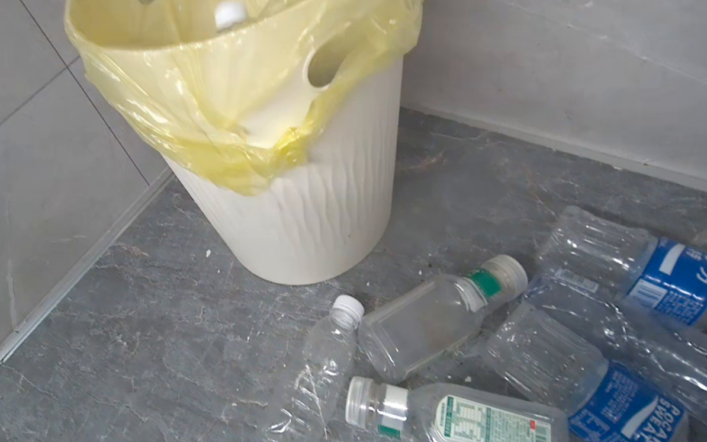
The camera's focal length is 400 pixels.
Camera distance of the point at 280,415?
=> 382 mm
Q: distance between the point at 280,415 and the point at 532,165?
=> 400 mm
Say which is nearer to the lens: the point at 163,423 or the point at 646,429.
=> The point at 646,429
